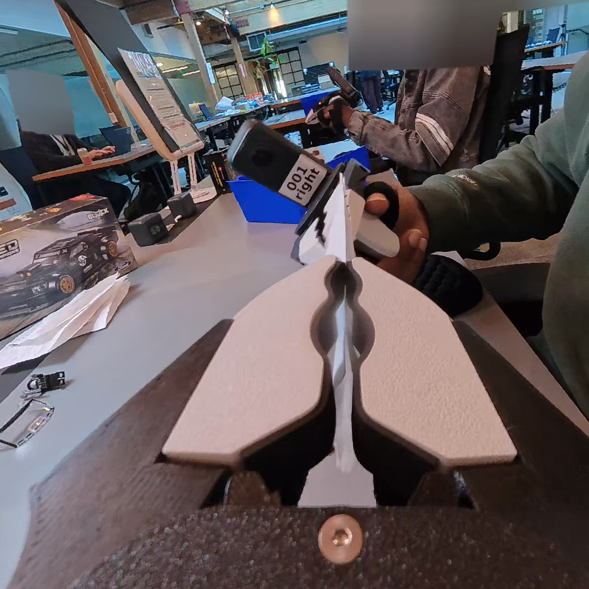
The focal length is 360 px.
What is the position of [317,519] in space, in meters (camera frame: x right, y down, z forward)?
(0.004, 0.031, 0.052)

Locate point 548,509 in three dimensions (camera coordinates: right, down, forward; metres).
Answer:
(0.039, 0.033, 0.052)

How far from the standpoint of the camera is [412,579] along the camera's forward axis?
0.04 metres

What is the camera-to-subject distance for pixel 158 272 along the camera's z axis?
71.7cm

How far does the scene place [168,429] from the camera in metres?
0.07

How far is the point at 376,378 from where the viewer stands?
0.08m

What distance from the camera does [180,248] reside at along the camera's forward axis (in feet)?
2.75

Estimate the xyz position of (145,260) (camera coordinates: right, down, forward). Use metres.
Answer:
(-0.298, -0.072, 0.810)

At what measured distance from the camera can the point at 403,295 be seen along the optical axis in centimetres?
10.1

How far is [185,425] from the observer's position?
0.07 m

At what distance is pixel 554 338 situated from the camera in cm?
27.2

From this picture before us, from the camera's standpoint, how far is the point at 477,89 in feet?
3.00
